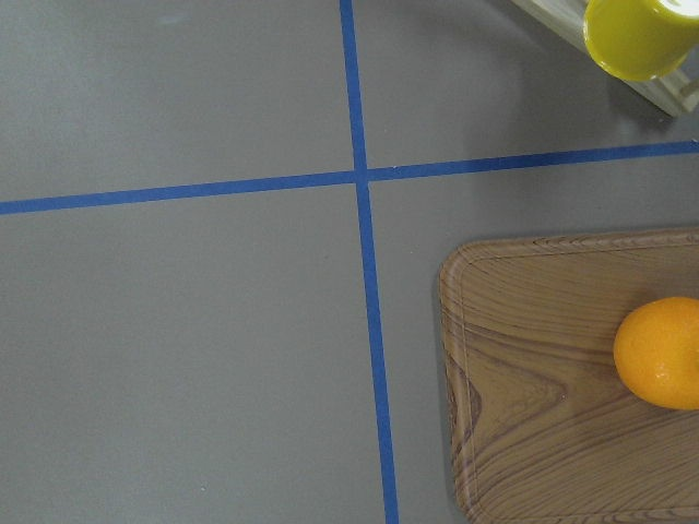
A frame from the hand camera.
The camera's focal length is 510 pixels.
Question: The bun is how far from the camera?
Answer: I can't see the bun here.

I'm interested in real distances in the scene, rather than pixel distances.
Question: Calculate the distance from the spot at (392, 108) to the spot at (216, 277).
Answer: 19.2 centimeters.

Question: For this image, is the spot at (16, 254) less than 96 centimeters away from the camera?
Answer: Yes.

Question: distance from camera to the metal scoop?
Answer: I can't see the metal scoop here.

